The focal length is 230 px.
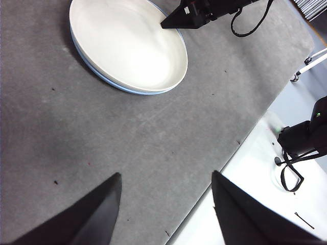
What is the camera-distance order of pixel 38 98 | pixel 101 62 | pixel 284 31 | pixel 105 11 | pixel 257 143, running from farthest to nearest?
pixel 284 31, pixel 257 143, pixel 105 11, pixel 101 62, pixel 38 98

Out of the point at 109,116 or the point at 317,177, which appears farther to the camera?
the point at 317,177

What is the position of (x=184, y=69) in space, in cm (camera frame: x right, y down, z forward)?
(3.0, -9.3, 41.1)

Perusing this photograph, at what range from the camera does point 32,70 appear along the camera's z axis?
11.97 inches

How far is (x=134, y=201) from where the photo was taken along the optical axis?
1.017ft

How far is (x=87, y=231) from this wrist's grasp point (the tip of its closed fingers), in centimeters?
5.1

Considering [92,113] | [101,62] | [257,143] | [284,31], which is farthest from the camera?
[284,31]

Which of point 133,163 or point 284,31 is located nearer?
point 133,163

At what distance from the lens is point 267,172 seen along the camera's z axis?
1.490 ft

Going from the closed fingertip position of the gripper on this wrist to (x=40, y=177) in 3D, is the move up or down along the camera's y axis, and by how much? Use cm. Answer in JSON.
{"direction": "down", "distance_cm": 3.2}

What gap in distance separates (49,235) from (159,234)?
0.267 meters

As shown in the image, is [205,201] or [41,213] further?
[205,201]

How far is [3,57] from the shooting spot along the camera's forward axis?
0.292m

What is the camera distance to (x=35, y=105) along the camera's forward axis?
0.291 m

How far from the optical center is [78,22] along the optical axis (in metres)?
0.345

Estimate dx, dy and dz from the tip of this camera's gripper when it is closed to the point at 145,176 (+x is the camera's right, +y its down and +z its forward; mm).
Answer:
(-33, 46, 206)

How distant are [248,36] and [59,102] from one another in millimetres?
503

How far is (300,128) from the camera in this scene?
0.475m

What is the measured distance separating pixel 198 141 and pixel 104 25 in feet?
0.817

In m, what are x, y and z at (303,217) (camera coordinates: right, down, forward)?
(0.267, 0.187, 0.458)

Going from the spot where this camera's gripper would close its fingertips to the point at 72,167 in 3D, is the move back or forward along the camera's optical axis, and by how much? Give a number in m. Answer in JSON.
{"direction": "forward", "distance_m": 0.163}

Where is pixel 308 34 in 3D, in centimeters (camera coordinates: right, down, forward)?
(48.7, -30.9, 80.8)

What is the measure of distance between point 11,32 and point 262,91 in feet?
1.626

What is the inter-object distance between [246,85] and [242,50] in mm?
103

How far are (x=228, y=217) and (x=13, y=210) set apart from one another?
9.60 inches

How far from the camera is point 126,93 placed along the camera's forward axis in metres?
0.364

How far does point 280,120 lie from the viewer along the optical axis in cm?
53.7
